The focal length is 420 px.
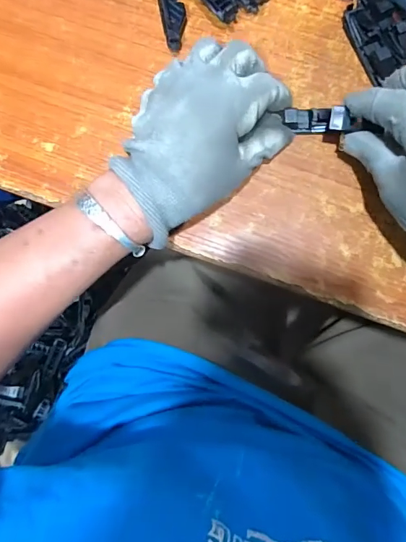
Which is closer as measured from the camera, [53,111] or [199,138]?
[199,138]

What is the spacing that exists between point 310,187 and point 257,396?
0.200m

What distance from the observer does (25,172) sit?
329 millimetres

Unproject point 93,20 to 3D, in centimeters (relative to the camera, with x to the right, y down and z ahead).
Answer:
(-9.1, -20.7, 33.0)

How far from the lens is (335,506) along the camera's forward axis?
30.5 cm

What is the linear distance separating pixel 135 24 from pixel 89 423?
327 mm

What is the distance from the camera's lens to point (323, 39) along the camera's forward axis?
31.4 centimetres

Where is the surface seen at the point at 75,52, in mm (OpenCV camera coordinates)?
(-104, -178, 330)

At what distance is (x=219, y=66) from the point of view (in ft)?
0.861

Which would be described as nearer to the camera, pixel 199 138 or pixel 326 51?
pixel 199 138

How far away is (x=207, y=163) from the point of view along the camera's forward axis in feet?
0.857

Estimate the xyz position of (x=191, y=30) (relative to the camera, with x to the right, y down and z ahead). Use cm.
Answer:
(-1.0, -19.7, 32.5)

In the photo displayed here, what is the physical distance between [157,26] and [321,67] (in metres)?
0.139

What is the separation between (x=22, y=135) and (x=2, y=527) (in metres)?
0.255

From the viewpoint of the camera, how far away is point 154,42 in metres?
0.327

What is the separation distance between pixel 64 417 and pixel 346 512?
227mm

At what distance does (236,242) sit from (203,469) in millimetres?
150

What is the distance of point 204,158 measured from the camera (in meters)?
0.258

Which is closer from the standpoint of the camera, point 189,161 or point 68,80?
point 189,161

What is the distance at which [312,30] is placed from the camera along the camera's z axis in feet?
1.041

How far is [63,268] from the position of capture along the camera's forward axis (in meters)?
0.270
